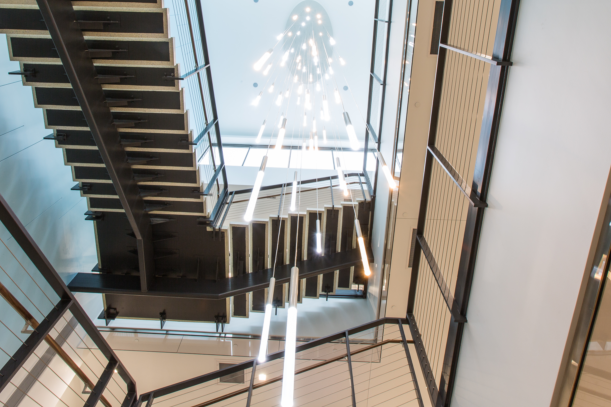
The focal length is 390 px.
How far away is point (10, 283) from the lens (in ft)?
14.3

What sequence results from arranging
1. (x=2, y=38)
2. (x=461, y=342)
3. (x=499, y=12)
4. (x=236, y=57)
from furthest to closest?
(x=236, y=57)
(x=2, y=38)
(x=461, y=342)
(x=499, y=12)

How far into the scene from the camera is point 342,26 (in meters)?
6.91

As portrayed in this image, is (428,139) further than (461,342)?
Yes

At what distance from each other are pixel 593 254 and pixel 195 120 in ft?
14.9

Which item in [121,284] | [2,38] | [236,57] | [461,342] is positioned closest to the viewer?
[461,342]

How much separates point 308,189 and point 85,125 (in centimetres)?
310

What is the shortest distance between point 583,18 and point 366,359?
4357 mm

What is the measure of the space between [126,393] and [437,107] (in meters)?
4.12

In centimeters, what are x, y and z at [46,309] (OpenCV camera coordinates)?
(-338, 139, 506)

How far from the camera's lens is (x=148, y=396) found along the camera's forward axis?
3768 millimetres

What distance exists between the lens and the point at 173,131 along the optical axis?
13.6ft

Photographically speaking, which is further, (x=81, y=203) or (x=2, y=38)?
(x=81, y=203)

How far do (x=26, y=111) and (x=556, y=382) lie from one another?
566cm

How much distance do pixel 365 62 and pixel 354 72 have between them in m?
0.25

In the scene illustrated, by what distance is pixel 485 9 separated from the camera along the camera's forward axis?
9.26 ft

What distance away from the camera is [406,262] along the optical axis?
4626 millimetres

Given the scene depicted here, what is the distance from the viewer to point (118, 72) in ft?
12.3

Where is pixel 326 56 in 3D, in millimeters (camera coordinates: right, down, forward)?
(373, -2637, 6940)

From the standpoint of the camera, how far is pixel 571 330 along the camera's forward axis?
1.54m

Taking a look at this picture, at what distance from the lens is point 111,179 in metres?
4.13

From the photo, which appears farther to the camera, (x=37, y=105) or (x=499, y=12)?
(x=37, y=105)

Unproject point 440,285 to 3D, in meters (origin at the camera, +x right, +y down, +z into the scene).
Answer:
(1.16, 0.71, 3.35)
